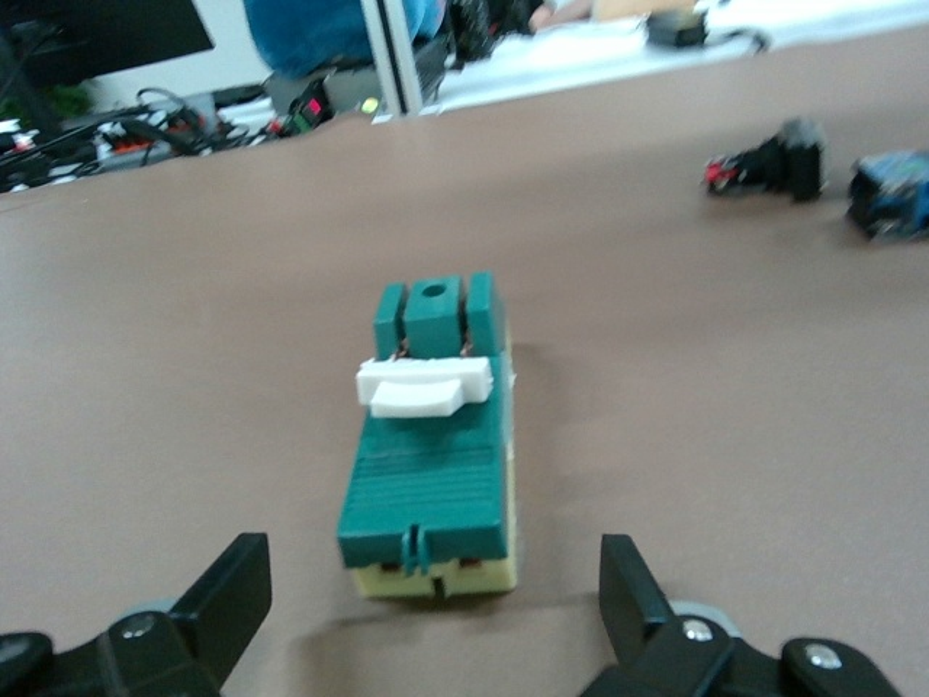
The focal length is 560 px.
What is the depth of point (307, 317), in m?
0.304
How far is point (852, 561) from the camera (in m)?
0.143
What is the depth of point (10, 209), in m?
0.640
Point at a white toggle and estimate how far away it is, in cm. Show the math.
Pixel: (427, 389)
Endpoints: (357, 389), (491, 386)
Apparent span = sqrt((491 - 357)^2 + (389 - 386)^2) = 134 px
Physical span ≈ 4.2 cm
Distance from the camera = focal length * physical span / apparent span = 560 * 4.2 / 134 = 17.6 cm
